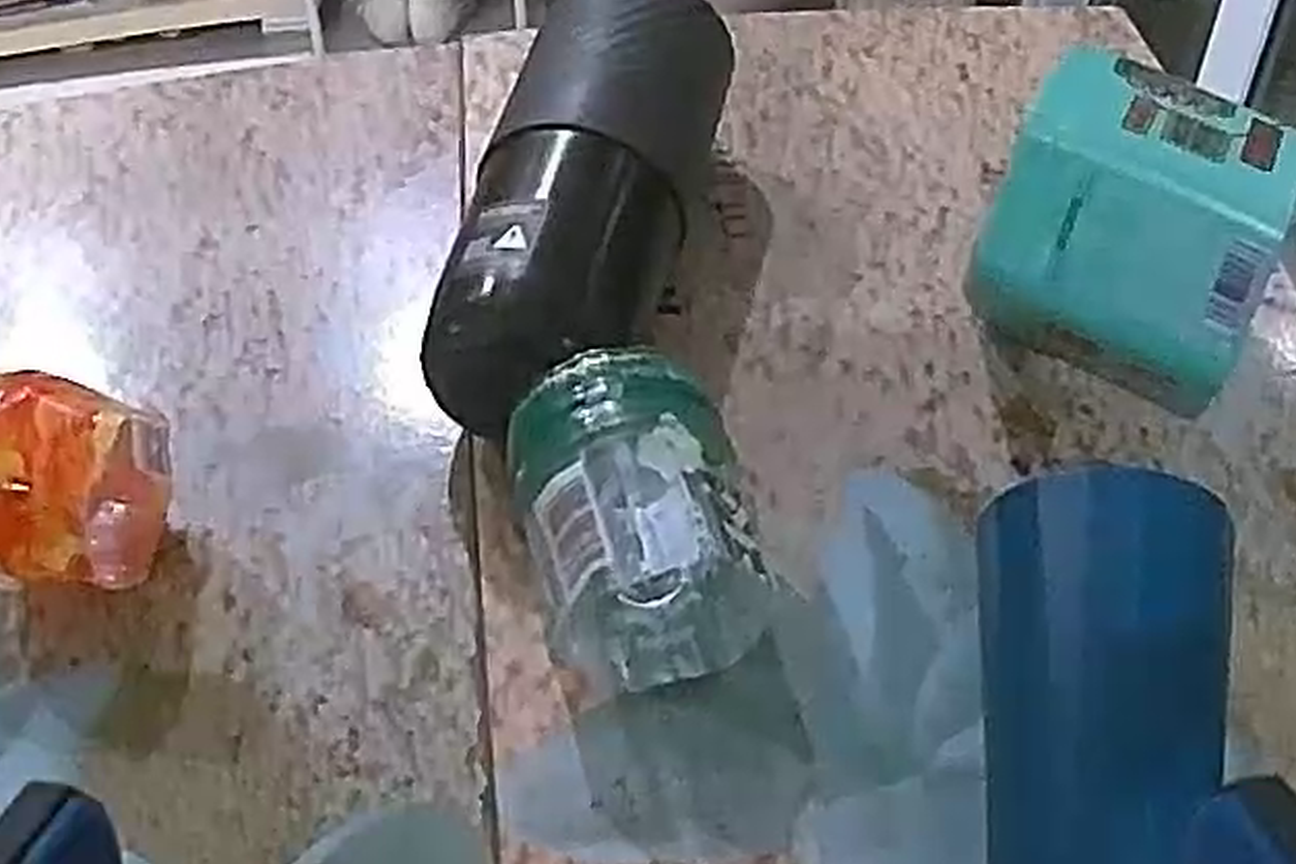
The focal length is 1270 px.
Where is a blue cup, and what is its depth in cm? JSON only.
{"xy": [1100, 561], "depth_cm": 30.9}
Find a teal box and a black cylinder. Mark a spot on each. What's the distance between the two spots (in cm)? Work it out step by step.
Teal box: at (1135, 234), depth ≈ 36.8 cm
Black cylinder: at (606, 131), depth ≈ 40.2 cm
Gap in the image plane ≈ 16.7 cm
Depth gap = 40.2 − 36.8 = 3.4 cm
Total distance = √(gap in the image plane² + depth gap²) = √(16.7² + 3.4²) = 17.0 cm
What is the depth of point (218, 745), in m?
0.35
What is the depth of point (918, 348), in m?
0.44
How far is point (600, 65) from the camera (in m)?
0.42
